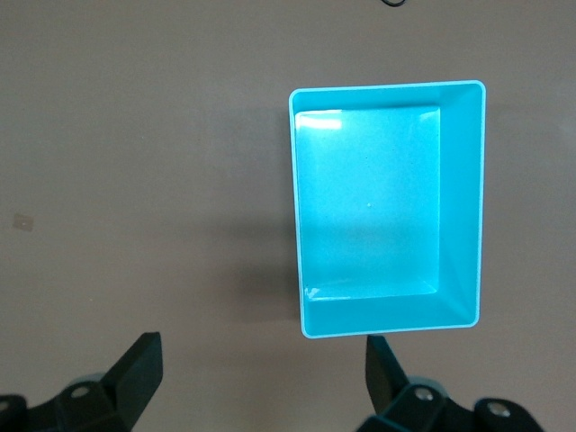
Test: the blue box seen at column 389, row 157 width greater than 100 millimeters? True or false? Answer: True
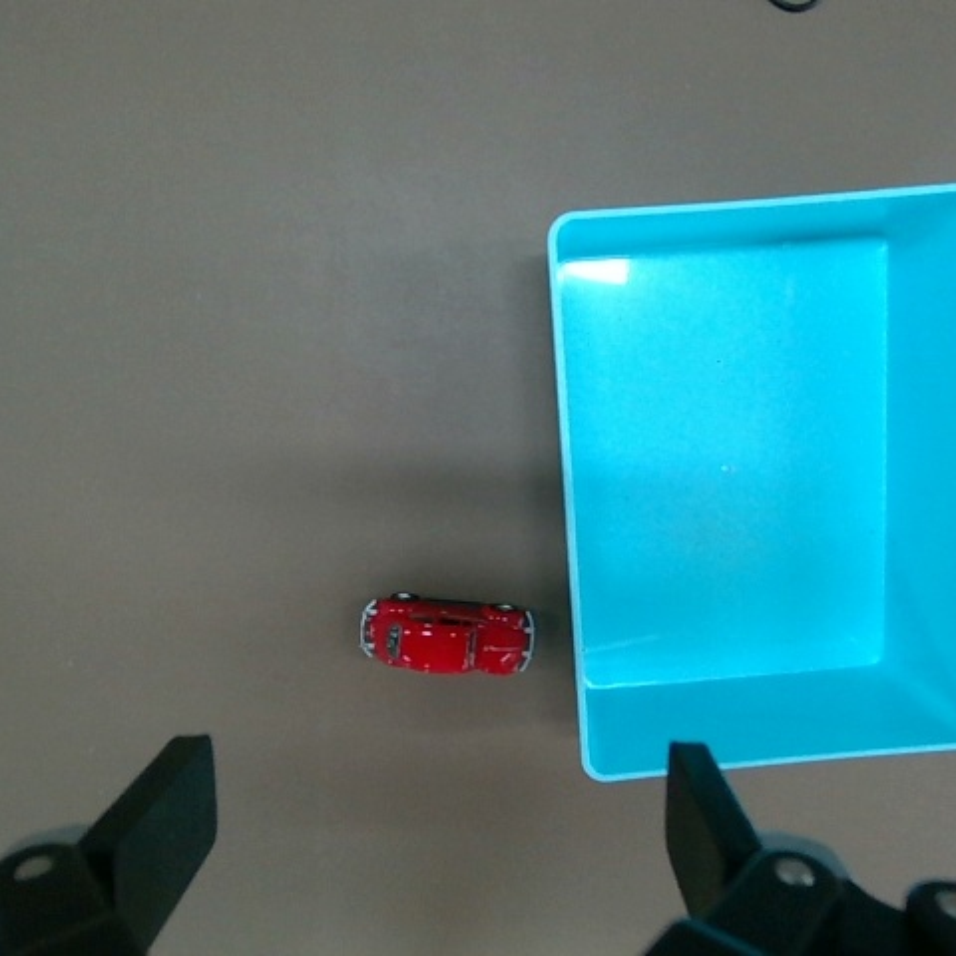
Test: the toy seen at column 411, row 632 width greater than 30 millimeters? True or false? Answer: True
